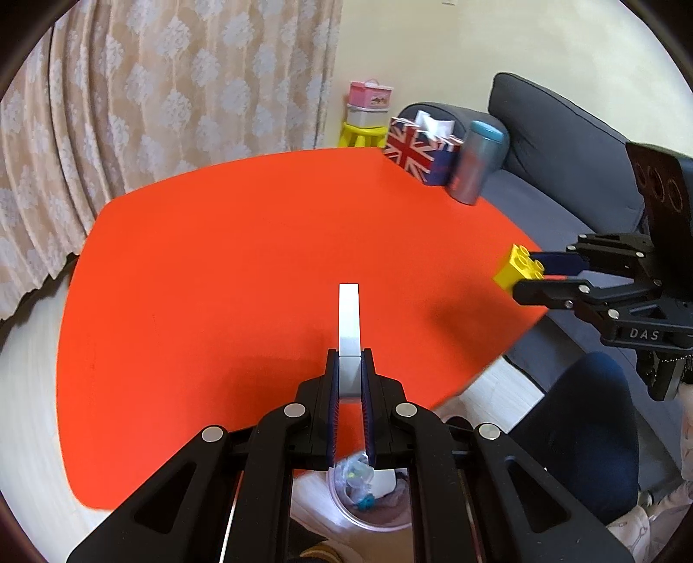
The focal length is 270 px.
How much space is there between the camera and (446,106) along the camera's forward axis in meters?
0.54

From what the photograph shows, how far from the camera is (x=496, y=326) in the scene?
10.46 inches

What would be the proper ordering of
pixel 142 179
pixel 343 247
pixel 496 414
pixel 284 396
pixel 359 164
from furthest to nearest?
pixel 142 179, pixel 496 414, pixel 359 164, pixel 343 247, pixel 284 396

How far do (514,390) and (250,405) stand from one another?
0.85m

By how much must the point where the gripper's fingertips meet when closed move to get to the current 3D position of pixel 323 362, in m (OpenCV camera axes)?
(-0.022, 0.023, 0.085)

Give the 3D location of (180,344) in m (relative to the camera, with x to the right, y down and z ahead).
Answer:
(-0.152, 0.046, 0.202)

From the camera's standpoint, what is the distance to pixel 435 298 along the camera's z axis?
282 mm

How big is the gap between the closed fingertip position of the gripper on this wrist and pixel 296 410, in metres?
0.06

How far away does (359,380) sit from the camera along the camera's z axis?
10.6 cm

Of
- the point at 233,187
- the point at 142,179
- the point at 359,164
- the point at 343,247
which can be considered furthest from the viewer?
the point at 142,179

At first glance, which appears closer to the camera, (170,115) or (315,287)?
(315,287)

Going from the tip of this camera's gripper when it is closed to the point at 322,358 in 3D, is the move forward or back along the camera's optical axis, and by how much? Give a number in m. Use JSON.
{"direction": "forward", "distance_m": 0.088}

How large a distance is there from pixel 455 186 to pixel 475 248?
15.7 centimetres

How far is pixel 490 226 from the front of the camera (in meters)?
0.42

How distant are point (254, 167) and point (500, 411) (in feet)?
2.97

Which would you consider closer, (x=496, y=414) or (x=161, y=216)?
(x=161, y=216)

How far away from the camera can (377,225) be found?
357 millimetres

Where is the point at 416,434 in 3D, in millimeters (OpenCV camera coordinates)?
(19, 40, 67)

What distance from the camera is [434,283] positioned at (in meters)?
0.30

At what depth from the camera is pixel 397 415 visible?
75mm

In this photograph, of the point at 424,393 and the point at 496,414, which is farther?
the point at 496,414

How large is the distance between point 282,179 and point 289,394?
357 mm

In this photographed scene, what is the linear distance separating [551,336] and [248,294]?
78.5cm

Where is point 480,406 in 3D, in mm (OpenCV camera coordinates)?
(387, 336, 669)

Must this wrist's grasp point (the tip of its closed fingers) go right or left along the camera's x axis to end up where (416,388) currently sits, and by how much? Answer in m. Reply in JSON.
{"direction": "right", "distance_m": 0.057}

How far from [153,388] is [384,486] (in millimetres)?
506

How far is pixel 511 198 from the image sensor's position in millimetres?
633
